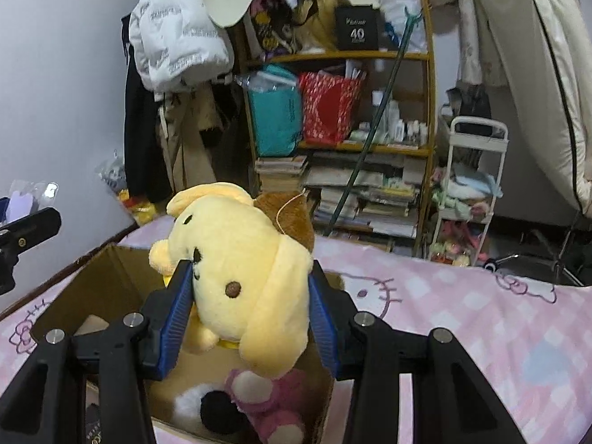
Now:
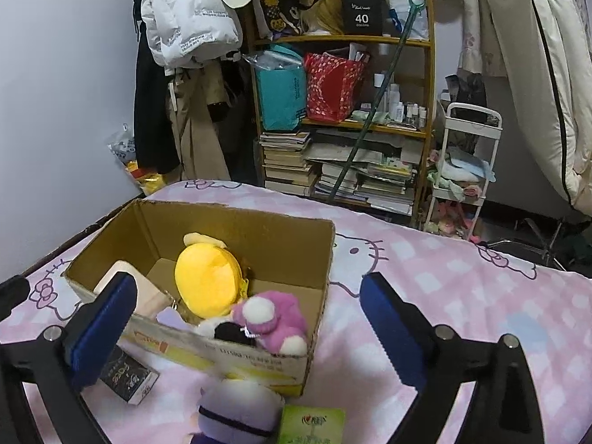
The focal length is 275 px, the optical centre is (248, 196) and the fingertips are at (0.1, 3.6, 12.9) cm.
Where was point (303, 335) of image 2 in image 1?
[303, 423]
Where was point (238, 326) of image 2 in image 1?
[228, 397]
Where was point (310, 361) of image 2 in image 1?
out of view
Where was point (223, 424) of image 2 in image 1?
out of view
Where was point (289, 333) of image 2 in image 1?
[286, 418]
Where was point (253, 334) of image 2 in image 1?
[245, 412]
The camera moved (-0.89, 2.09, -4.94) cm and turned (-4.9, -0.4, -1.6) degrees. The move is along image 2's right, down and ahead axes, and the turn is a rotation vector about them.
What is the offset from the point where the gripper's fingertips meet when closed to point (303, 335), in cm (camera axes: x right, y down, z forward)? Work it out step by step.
Match in image 1: (303, 423)
Lens distortion: too large to triangulate
Depth by eye ≈ 17.3 cm
Right of the camera ≈ 3.9 cm
Down from the camera ≈ 9.8 cm
Offset = (right, down, depth) - fingertips = (3.9, 9.8, 17.3) - (0.1, 3.6, 12.9) = (3.8, 6.2, 4.4) cm
Between the fingers? no
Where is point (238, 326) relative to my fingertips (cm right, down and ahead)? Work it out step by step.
Match in image 1: (228, 397)
Lens distortion: too large to triangulate
Depth by eye ≈ 21.6 cm
Right of the camera ≈ -0.9 cm
Down from the camera ≈ 11.1 cm
Offset = (right, down, depth) - fingertips = (-0.9, 11.1, 21.6) - (0.1, 3.6, 12.9) = (-1.0, 7.5, 8.7) cm
Between the fingers? no
